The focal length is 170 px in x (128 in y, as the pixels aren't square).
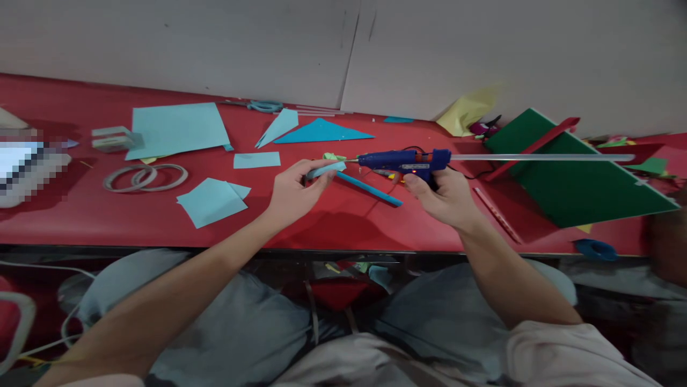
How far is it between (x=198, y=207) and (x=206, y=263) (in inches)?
7.19

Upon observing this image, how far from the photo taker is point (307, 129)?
1.689 ft

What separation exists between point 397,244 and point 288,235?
0.203m

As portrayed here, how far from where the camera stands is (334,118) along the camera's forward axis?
570mm

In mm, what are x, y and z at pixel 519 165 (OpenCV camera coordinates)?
(544, -114, 500)

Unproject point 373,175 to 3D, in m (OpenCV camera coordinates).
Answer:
(0.093, -0.063, 0.418)

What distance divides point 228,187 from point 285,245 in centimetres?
20.9

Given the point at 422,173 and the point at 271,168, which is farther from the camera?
the point at 271,168

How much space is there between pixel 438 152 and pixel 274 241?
293 millimetres

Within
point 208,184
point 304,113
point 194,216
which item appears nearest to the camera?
point 194,216

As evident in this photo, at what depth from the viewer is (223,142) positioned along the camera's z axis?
1.425ft

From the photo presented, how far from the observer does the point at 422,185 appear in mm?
208

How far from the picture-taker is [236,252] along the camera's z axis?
0.702 feet

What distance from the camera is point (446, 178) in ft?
0.676

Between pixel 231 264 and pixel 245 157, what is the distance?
1.098 ft

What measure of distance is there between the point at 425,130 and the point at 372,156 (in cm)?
53.2

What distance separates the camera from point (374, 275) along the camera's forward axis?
929mm

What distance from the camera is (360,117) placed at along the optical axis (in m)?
0.598

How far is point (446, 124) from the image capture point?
1.967 feet

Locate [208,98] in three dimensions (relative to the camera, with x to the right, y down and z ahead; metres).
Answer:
(-0.444, -0.445, 0.592)

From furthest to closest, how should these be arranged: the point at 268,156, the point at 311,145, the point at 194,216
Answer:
1. the point at 311,145
2. the point at 268,156
3. the point at 194,216

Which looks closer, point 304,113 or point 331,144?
point 331,144
